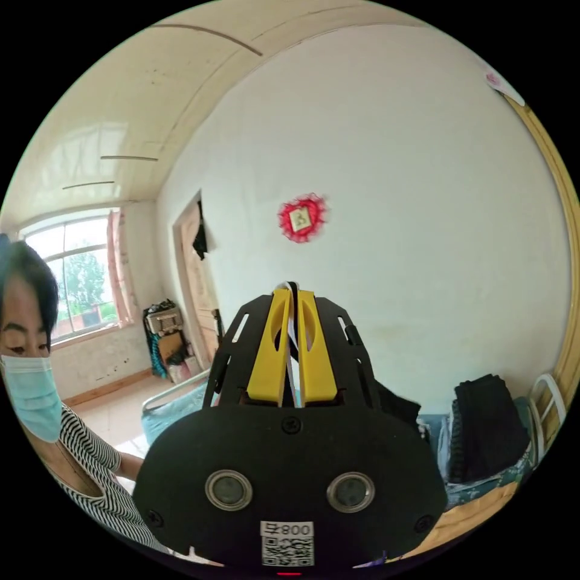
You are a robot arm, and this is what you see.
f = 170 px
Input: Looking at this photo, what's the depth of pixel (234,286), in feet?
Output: About 3.9 feet.
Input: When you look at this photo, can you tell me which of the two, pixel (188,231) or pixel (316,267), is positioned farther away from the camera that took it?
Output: Pixel (188,231) is further.
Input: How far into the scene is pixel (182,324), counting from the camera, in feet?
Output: Pixel (182,324) sits about 7.4 feet away.
